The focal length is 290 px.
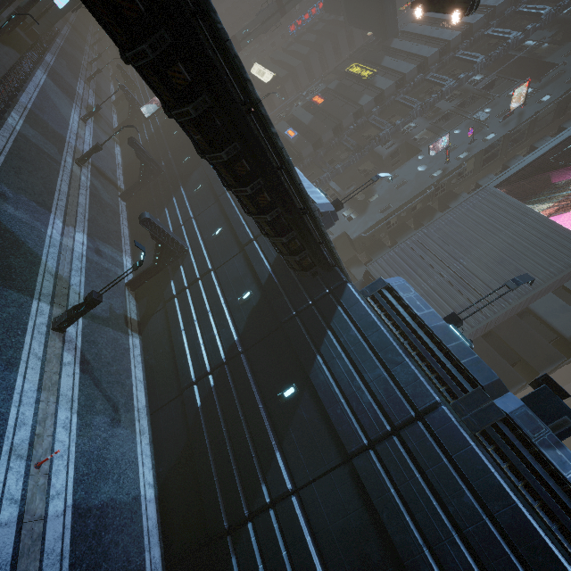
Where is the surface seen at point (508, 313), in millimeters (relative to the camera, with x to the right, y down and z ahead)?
(16227, 2049, 20812)

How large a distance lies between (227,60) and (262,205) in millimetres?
3986

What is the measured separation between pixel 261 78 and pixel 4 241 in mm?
56312

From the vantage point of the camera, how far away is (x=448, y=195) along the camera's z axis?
2895 cm

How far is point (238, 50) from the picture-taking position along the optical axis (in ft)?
155

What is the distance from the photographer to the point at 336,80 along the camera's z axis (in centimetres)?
3953

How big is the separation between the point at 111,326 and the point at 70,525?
30.0 ft

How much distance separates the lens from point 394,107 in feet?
119

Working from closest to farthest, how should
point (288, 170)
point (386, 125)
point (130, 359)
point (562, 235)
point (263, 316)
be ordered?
point (288, 170) → point (263, 316) → point (130, 359) → point (562, 235) → point (386, 125)

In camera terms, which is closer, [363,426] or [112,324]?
[363,426]

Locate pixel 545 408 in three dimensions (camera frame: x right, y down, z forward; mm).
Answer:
(9373, 4421, 10289)

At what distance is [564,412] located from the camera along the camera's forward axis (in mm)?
10039

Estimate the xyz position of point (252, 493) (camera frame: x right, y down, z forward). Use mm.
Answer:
(-1232, 7673, 10516)

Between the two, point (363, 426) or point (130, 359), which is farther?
point (130, 359)

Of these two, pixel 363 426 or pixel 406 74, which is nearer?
pixel 363 426

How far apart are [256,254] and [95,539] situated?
1309cm

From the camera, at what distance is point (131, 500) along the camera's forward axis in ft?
36.7

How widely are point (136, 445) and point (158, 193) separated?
20.1m

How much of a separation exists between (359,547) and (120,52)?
15053 millimetres

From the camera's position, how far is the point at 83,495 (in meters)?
9.90

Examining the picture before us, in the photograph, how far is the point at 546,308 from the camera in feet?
69.3

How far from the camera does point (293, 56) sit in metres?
56.6

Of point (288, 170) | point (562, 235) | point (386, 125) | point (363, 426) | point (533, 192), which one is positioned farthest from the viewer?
point (533, 192)
